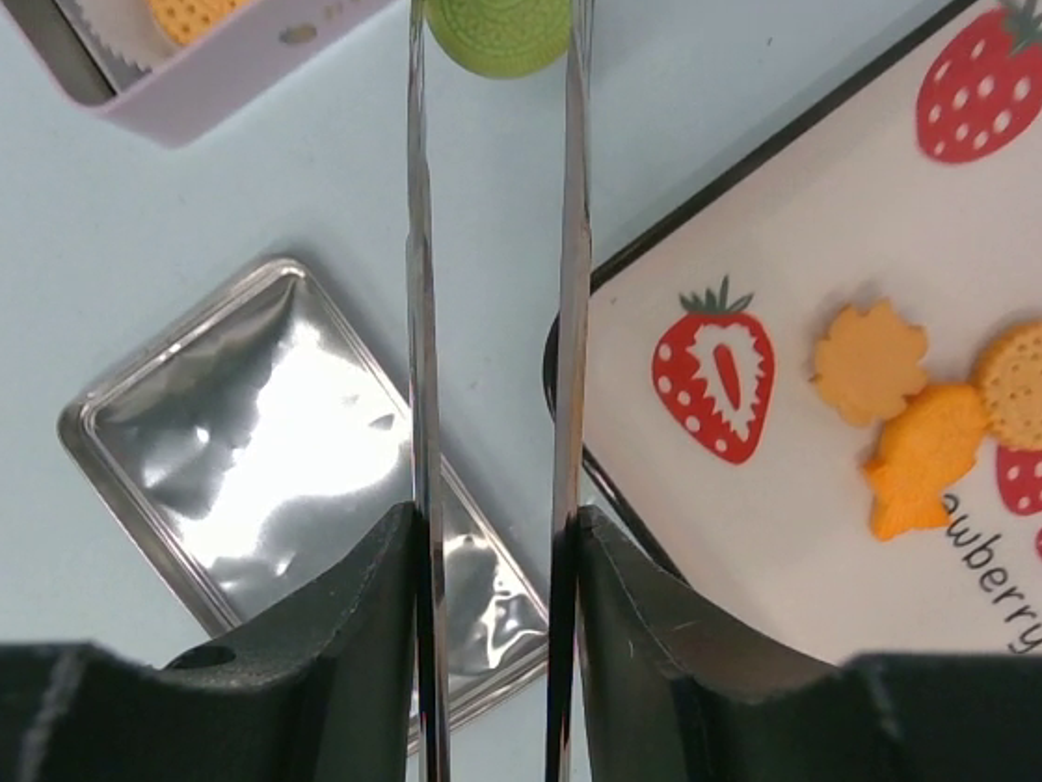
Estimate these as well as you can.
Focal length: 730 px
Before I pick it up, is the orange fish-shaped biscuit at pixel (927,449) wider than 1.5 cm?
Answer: Yes.
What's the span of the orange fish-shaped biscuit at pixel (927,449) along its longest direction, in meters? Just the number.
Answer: 0.062
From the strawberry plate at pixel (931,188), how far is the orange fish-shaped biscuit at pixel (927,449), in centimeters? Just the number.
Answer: 9.5
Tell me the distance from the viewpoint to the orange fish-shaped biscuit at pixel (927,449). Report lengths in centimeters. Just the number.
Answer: 26.1
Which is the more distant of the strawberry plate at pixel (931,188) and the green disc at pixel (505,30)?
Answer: strawberry plate
